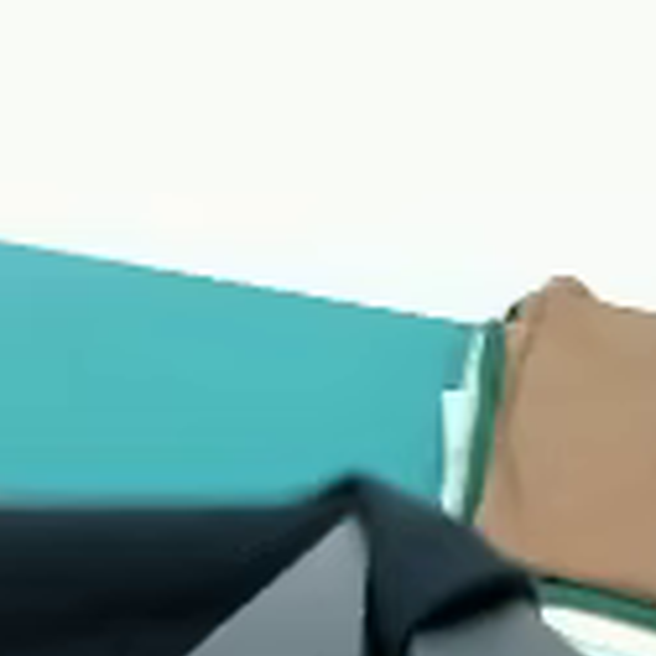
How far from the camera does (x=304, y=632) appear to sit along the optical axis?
4.70 inches

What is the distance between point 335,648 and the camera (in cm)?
11.7

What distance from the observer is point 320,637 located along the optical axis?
4.68 inches

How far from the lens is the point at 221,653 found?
11.5cm
